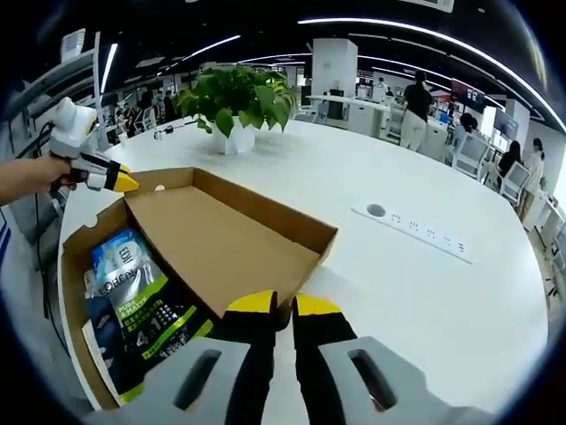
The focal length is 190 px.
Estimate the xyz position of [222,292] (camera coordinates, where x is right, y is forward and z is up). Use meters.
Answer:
(-0.050, 0.142, -0.066)

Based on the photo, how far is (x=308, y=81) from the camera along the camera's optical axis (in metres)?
4.711

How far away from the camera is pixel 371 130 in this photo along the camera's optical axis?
252.7 centimetres

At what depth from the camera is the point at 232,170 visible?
482mm

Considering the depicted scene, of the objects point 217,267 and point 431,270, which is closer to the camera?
point 217,267

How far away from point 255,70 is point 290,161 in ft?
0.948

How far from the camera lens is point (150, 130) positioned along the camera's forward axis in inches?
45.13

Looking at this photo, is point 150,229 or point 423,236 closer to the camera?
point 150,229

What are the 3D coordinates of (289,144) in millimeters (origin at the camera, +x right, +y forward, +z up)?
(22, 642, 239)

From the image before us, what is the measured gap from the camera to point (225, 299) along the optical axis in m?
0.136

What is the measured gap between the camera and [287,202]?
0.370 meters

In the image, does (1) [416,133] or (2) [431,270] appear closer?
(2) [431,270]

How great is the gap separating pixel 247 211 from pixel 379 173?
0.397 m

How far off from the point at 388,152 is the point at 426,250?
0.495 meters

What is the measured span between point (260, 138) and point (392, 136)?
2453 millimetres

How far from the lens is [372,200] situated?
1.232 ft

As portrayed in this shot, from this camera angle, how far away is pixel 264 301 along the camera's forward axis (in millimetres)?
96

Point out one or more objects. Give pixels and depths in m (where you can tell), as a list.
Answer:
- raised lid (219, 244): 0.206 m
- open brown cardboard shoe box (79, 266)
